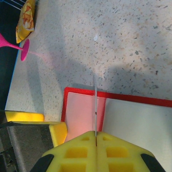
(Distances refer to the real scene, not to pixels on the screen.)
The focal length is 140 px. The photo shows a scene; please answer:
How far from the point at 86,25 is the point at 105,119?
0.14 metres

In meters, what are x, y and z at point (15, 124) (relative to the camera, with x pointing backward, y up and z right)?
(-0.131, -0.036, -0.065)

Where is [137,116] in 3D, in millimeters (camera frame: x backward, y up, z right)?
(-115, -26, 44)

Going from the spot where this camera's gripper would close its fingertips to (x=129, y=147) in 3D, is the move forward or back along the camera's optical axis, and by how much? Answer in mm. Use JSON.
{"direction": "back", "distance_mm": 25}

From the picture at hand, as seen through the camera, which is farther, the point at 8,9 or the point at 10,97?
the point at 8,9

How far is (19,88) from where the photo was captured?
1.427ft

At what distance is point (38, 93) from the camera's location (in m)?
0.30

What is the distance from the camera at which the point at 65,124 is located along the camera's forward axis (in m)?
0.18

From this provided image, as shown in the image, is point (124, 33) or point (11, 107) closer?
point (124, 33)

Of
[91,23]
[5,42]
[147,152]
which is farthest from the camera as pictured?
[5,42]

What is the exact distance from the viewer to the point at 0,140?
12.4 centimetres

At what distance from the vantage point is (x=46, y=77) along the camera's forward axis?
28.9 cm

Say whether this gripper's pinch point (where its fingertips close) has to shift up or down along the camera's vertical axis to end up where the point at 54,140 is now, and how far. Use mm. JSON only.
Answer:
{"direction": "down", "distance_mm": 22}

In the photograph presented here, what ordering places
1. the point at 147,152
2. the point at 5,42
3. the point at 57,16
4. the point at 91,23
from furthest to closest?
1. the point at 5,42
2. the point at 57,16
3. the point at 91,23
4. the point at 147,152

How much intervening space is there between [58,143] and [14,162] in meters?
0.04

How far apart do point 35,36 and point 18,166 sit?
36.4 centimetres

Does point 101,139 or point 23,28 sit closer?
point 101,139

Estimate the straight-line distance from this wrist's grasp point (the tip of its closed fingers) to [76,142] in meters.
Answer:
0.02

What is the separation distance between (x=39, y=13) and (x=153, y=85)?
17.01 inches

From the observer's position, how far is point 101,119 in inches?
5.58

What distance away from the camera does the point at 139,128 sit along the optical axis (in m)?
0.11

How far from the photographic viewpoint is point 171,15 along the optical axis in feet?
0.36

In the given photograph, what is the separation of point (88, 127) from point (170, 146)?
3.17 inches

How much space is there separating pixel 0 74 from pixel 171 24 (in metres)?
0.61

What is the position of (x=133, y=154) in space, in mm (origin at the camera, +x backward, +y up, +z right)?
(-61, -31, 21)

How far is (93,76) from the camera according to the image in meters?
0.17

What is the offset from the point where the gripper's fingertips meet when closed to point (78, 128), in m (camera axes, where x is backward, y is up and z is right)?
(-0.071, -0.014, -0.016)
